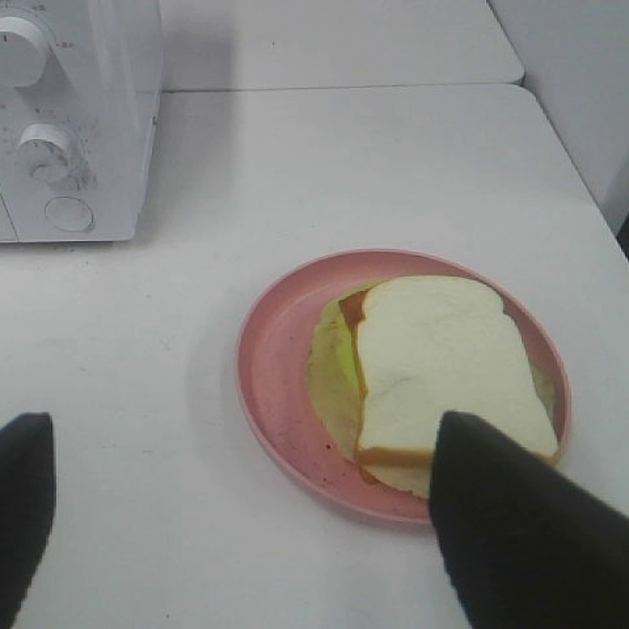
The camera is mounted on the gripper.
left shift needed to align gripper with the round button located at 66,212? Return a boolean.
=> true
